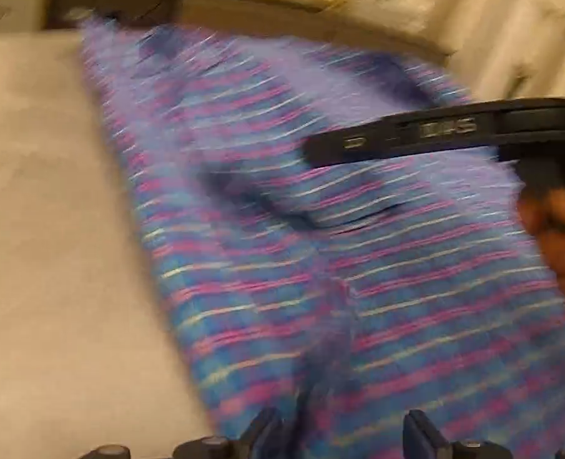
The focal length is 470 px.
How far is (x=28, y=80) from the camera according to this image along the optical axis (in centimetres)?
37.6

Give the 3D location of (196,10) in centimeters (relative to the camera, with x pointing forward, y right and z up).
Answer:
(144.5, -29.8, 74.1)

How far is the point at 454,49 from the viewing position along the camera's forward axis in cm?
183.9

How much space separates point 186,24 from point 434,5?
1143 millimetres

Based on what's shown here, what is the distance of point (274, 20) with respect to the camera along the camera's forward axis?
5.045ft

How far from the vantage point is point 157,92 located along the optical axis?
375mm

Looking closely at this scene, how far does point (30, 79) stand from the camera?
14.86 inches

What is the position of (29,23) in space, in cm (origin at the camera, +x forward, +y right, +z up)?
(128.5, -83.5, 71.2)

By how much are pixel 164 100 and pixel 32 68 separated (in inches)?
6.70

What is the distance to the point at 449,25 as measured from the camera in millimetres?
1842

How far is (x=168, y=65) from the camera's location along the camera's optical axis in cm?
43.5

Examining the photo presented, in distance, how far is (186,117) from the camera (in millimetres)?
348

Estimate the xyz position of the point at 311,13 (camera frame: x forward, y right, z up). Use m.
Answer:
(1.583, 0.084, 0.791)

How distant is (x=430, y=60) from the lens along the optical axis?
1782mm
